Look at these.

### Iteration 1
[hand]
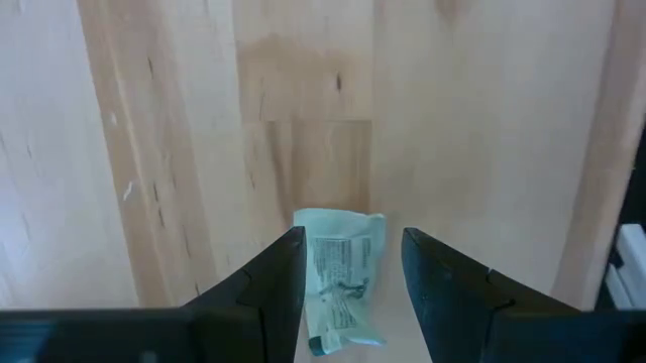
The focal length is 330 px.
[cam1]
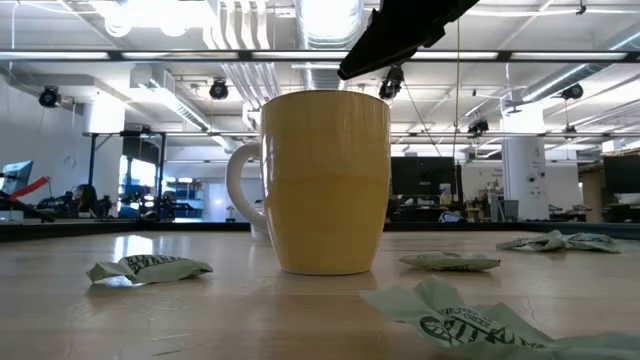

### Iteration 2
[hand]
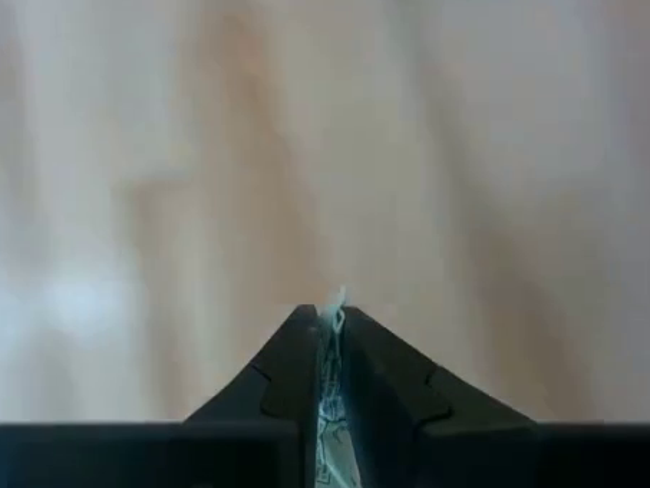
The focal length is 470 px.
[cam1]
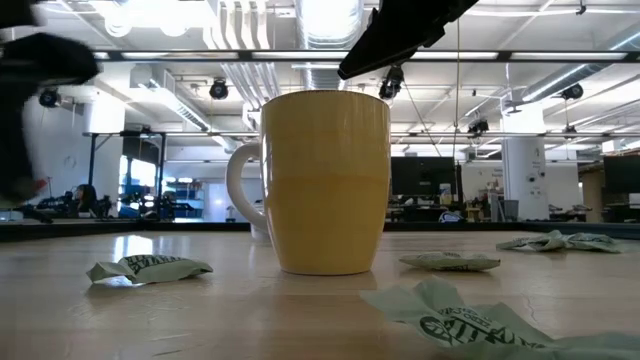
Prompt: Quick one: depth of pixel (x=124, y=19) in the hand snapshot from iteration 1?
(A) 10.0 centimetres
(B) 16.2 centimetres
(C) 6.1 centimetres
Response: A

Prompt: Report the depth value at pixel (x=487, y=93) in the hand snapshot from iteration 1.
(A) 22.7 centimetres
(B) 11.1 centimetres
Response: B

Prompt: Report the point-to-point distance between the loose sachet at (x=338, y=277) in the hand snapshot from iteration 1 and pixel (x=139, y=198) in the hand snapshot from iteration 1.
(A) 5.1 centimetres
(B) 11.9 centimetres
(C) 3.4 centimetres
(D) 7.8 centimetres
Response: D

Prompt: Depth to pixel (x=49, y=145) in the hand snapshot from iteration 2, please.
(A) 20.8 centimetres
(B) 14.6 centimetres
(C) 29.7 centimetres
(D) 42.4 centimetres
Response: A

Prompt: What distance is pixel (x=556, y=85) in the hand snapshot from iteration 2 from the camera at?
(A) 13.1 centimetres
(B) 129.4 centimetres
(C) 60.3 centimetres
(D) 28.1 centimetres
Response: A

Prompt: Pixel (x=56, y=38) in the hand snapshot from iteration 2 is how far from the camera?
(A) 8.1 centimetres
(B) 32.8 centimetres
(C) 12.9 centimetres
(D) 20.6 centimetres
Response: D

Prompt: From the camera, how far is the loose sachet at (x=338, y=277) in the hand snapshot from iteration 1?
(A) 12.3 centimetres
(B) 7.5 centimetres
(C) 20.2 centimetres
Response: A

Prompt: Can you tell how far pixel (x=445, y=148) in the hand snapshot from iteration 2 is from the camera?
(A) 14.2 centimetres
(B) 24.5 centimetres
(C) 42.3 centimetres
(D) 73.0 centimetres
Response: A

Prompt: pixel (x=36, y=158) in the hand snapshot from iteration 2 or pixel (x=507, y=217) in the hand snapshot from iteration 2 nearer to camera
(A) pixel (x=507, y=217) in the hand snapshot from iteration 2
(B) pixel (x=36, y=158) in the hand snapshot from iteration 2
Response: A

